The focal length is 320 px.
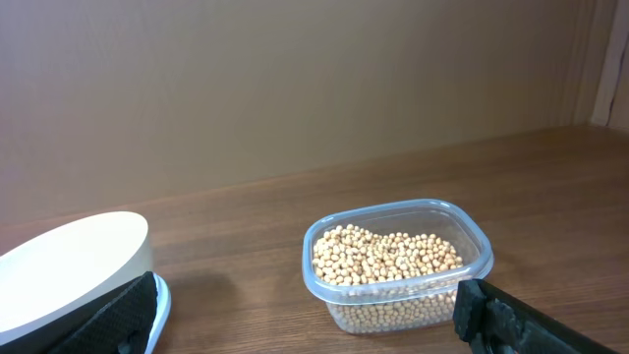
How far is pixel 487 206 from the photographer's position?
0.430 metres

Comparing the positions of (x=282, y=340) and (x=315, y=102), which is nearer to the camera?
(x=282, y=340)

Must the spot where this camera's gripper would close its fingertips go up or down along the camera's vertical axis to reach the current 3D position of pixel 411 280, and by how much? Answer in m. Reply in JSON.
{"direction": "down", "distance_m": 0.046}

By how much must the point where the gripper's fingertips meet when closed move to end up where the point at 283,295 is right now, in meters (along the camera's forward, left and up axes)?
(0.257, 0.030, -0.097)

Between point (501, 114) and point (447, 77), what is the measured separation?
0.138m

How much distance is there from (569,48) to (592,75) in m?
0.075

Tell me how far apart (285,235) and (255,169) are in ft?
0.721

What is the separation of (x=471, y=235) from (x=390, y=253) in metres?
0.077

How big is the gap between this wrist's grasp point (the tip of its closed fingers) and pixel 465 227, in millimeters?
248

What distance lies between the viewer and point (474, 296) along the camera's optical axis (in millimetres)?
88

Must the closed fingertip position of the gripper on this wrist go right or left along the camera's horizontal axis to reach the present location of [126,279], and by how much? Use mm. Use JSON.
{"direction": "left", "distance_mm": 166}

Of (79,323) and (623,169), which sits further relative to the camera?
(623,169)

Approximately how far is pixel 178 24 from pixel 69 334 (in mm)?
560

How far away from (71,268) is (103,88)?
0.336 metres

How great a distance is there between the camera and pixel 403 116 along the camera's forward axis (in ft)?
1.971

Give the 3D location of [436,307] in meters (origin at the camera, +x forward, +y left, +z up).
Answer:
(0.263, -0.104, -0.109)

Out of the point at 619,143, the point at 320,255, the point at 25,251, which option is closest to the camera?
the point at 320,255

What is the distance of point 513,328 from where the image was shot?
73 millimetres

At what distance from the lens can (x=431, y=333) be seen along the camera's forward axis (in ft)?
0.913

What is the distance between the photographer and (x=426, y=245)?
32.7 cm

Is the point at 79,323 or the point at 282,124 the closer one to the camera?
the point at 79,323

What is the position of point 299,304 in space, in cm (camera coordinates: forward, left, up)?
(33.6, 1.3, -13.5)

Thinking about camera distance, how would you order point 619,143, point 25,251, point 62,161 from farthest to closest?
point 62,161
point 619,143
point 25,251

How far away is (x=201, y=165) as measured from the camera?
24.74 inches

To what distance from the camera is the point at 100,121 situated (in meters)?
0.582

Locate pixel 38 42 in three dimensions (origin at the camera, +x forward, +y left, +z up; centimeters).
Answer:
(52.1, 45.0, 22.1)

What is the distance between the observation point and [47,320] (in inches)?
9.46
